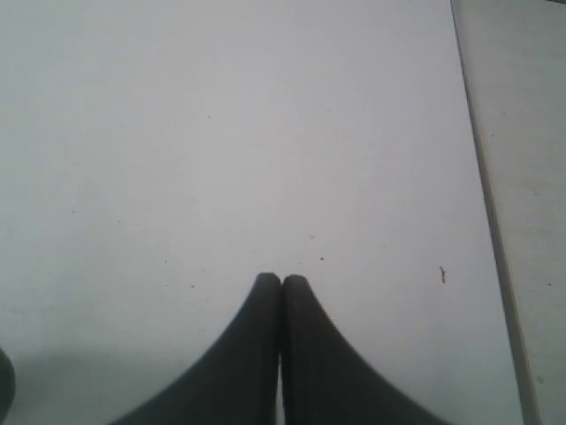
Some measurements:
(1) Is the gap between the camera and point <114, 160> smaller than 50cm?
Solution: yes
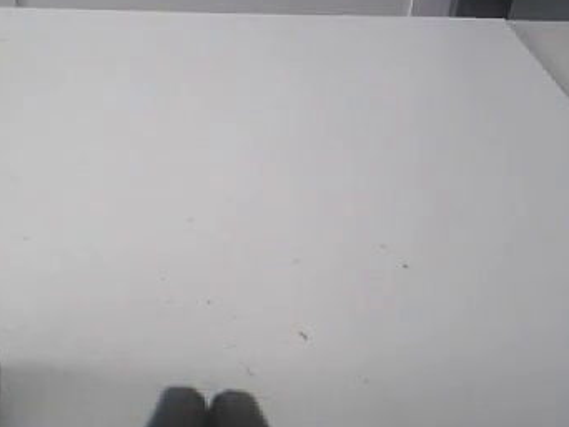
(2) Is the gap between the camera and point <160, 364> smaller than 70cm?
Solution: yes
